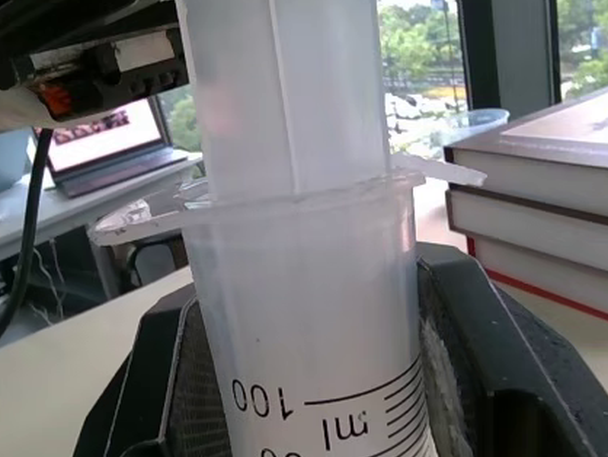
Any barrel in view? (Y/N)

Y

